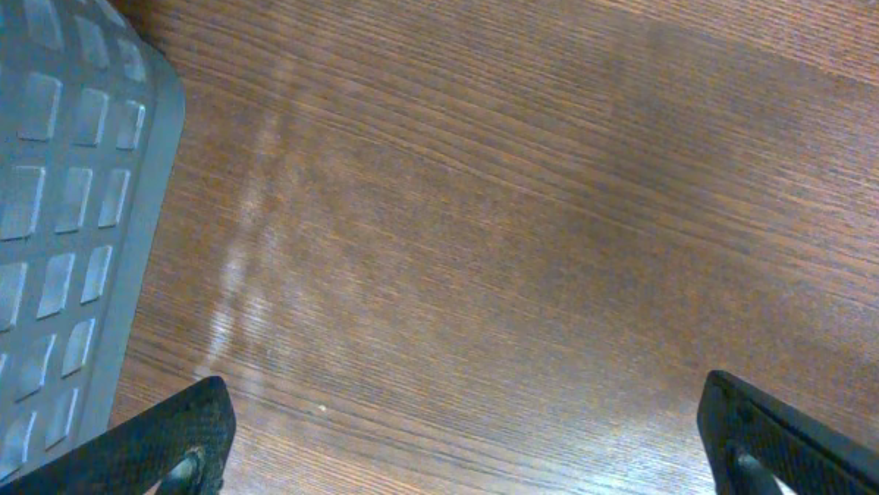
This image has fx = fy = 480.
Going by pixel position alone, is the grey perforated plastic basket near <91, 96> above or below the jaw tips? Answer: above
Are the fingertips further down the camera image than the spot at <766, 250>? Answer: yes
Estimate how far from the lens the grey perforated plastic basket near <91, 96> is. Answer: 184 mm
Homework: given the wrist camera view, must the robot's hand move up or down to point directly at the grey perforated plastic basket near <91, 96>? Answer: up
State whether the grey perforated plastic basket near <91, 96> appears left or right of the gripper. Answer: left
